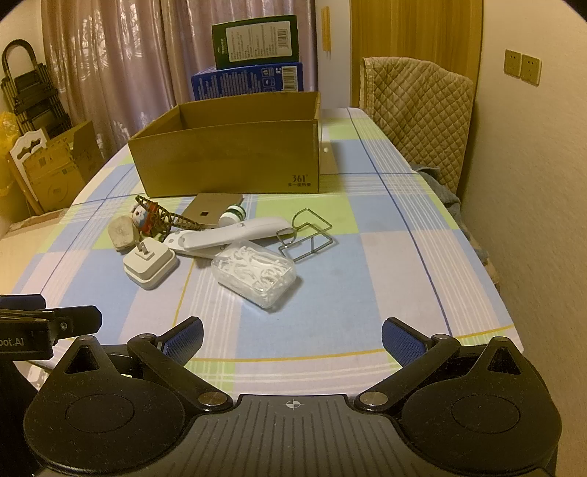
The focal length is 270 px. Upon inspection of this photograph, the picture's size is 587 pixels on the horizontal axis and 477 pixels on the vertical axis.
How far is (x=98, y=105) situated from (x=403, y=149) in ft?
6.286

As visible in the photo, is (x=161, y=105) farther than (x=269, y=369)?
Yes

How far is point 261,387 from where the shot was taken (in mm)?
228

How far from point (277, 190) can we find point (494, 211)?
82.1cm

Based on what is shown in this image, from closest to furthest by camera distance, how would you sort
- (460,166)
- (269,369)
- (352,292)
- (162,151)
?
(269,369) → (352,292) → (162,151) → (460,166)

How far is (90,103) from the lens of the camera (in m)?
1.313

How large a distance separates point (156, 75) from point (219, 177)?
1.507m

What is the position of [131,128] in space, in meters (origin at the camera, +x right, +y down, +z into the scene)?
(-1.125, -0.876, 1.530)

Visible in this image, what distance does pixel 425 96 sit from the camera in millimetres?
718

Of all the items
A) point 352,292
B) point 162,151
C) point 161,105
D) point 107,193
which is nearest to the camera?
point 352,292

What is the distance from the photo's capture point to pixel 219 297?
30.7 cm

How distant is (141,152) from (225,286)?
30.4 centimetres

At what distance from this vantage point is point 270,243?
0.369 meters

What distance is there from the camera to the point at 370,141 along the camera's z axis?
0.606 m

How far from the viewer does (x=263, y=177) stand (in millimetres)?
436

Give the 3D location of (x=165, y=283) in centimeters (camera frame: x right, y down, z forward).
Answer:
(-16.3, 3.8, 32.5)

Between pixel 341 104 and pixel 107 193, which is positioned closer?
pixel 107 193

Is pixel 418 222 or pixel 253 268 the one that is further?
pixel 418 222

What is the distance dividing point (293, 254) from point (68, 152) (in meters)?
1.291

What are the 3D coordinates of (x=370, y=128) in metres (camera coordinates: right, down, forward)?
(0.213, -0.343, 0.677)

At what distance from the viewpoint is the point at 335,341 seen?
25.9 cm

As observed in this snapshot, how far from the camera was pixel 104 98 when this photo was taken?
4.317 feet

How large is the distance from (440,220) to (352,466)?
0.420 metres
